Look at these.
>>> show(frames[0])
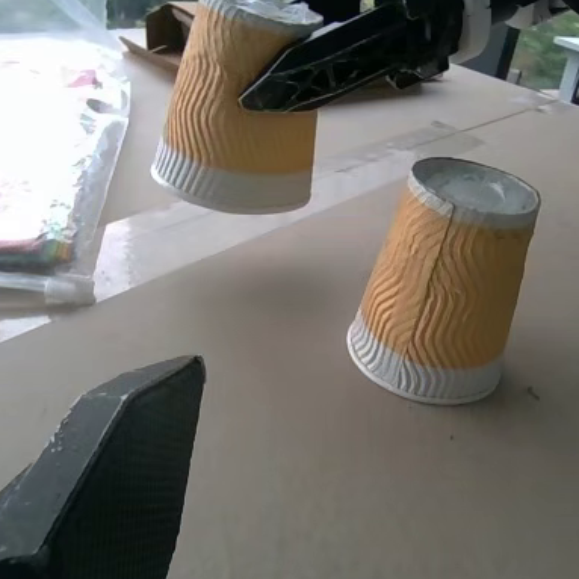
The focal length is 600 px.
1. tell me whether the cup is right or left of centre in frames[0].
right
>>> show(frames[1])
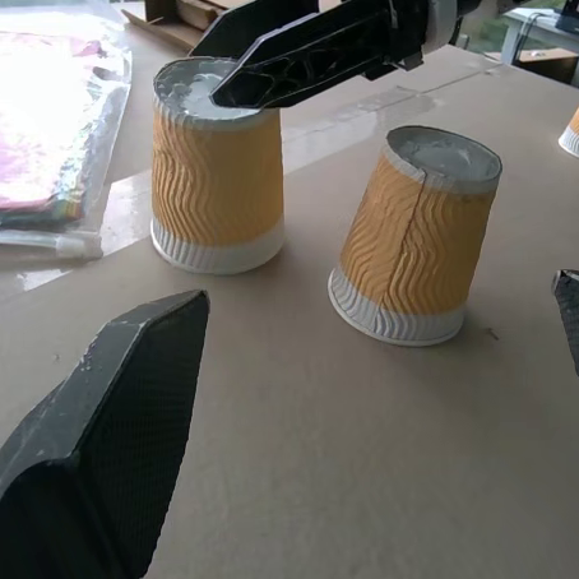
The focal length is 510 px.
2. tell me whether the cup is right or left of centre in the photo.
right
